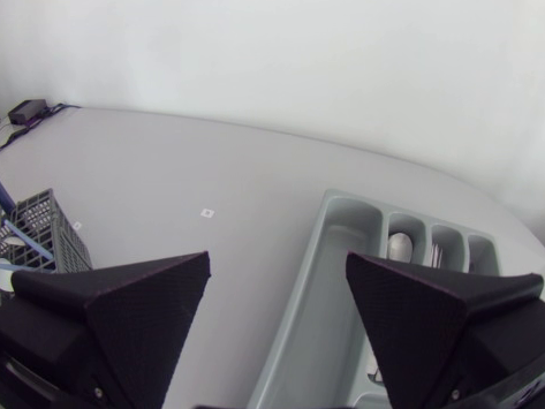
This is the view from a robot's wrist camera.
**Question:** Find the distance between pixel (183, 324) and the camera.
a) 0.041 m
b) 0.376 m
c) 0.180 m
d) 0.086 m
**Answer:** d

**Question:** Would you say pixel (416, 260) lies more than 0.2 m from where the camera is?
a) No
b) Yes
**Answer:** b

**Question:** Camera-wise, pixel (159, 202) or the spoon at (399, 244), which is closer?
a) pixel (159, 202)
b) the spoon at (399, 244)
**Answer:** b

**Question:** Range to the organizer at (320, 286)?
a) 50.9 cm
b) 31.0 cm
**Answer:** b

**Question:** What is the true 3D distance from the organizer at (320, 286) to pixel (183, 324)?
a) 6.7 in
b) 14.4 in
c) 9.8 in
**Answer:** c

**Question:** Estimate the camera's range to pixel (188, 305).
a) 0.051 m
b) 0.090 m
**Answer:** b

